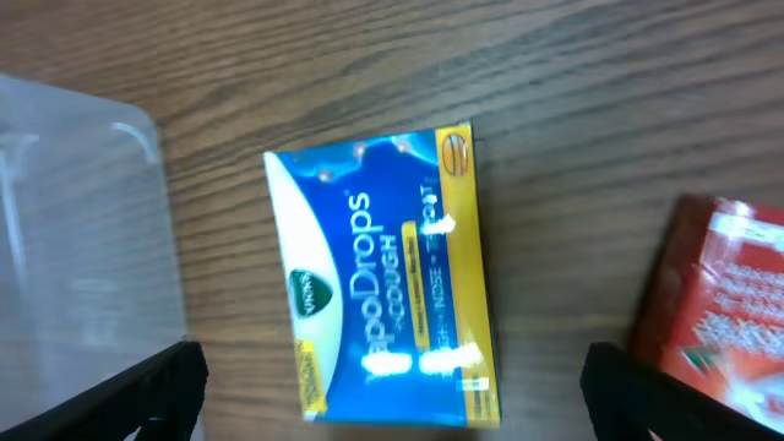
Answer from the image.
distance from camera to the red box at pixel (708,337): 0.124 m
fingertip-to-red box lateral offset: 0.101 m right
